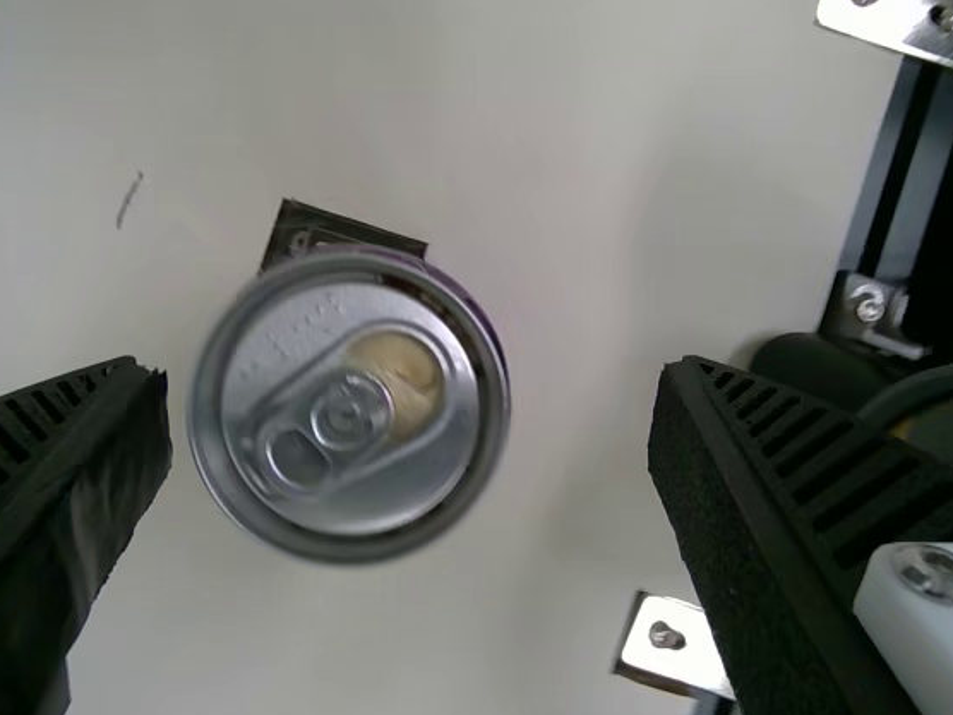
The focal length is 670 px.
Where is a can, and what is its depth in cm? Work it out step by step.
Position in the image: (350, 391)
Endpoints: (348, 247), (348, 561)
Apparent size = 561 - 247 = 314 px
Physical size ~ 5.5 cm
Depth = focal length * physical size / apparent size = 670 * 5.5 / 314 = 11.7 cm
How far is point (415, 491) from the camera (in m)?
0.117
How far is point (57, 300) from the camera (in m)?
0.257
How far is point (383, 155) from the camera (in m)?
0.261
